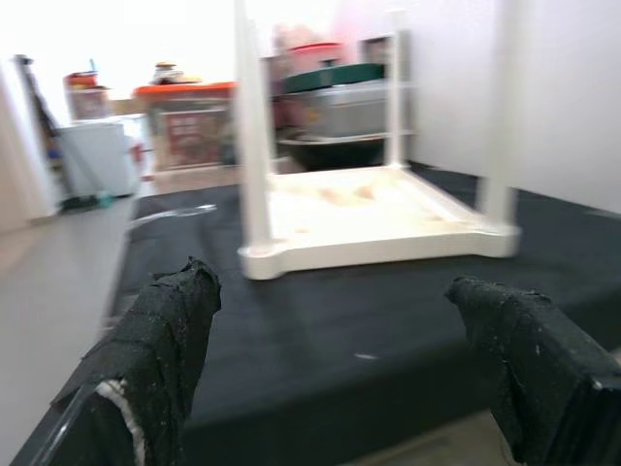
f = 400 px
<question>From the camera's point of view, which is nearer: pixel <146, 252> or pixel <217, 305>?</question>
<answer>pixel <217, 305></answer>
<question>From the camera's point of view, which is nearer: pixel <428, 205> or pixel <391, 345>?</question>
<answer>pixel <391, 345></answer>
<question>From the camera's point of view, which is nearer: pixel <406, 199> or pixel <590, 434>?</question>
<answer>pixel <590, 434></answer>
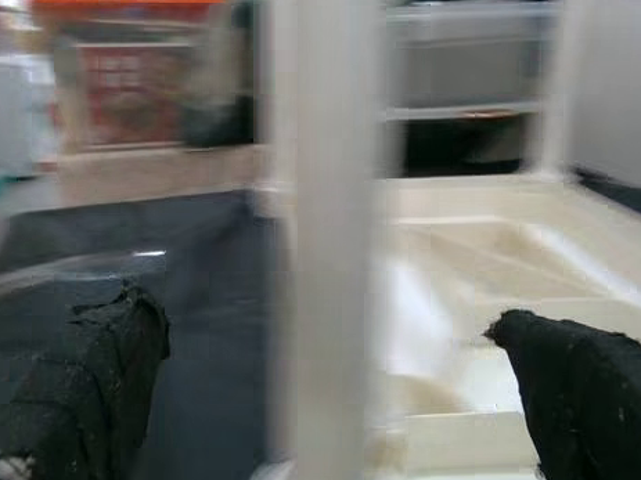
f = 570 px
<question>From the camera's point of view, which is nearer: pixel <569, 263> or pixel <227, 358>?</question>
<answer>pixel <227, 358></answer>
<question>From the camera's point of view, which is nearer: pixel <481, 10> or pixel <184, 36>?</question>
<answer>pixel <481, 10></answer>
<question>From the camera's point of view, which is nearer: pixel <590, 310> or pixel <205, 80>?</question>
<answer>pixel <590, 310></answer>
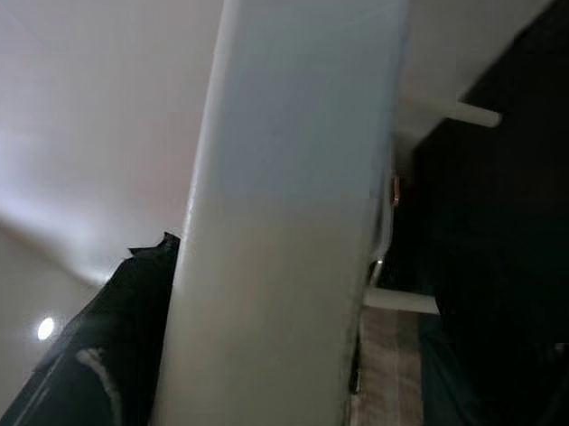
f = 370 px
<question>From the camera's point of view, which is nearer: pixel <188, 231> or pixel <79, 69>?</question>
<answer>pixel <188, 231></answer>
<question>From the camera's point of view, which is nearer: pixel <51, 105> or pixel <136, 291>?</question>
<answer>pixel <136, 291></answer>
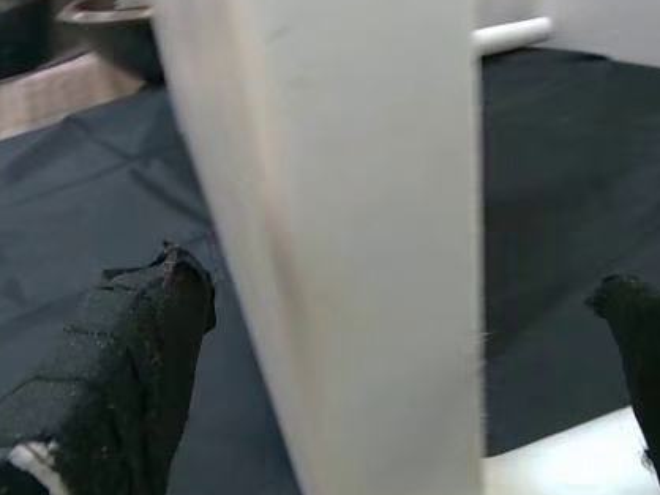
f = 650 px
<question>From the camera's point of view, which is nearer: pixel <553, 248> or pixel <90, 453>?</question>
<answer>pixel <90, 453></answer>
<question>From the camera's point of view, which is nearer: pixel <144, 284> or pixel <120, 60>?</question>
<answer>pixel <144, 284></answer>
